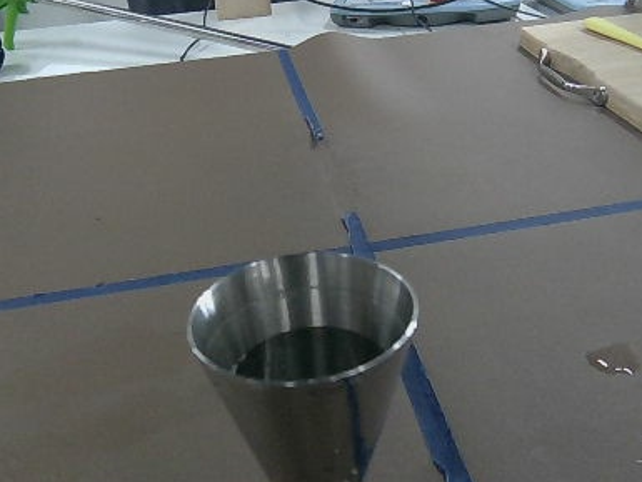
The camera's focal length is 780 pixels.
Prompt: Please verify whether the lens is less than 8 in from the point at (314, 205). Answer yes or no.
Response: no

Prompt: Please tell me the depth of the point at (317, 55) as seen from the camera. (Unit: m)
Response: around 0.727 m

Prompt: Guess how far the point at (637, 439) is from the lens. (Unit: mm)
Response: around 276 mm

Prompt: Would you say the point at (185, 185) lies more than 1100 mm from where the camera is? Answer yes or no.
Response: no

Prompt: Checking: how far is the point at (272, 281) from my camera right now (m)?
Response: around 0.175 m

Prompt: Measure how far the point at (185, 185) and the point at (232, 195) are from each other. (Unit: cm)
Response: around 3.7 cm

